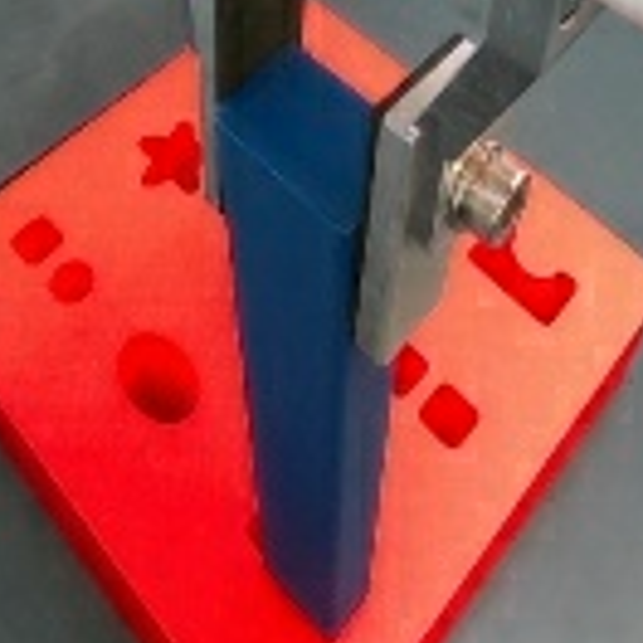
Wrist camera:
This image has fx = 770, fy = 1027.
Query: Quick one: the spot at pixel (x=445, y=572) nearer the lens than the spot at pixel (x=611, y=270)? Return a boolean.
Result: true
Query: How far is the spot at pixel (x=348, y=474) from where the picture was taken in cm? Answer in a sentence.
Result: From the lens, the spot at pixel (x=348, y=474) is about 17.7 cm away.
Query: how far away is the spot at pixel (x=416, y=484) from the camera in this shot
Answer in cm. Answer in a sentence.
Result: The camera is separated from the spot at pixel (x=416, y=484) by 27.7 cm.
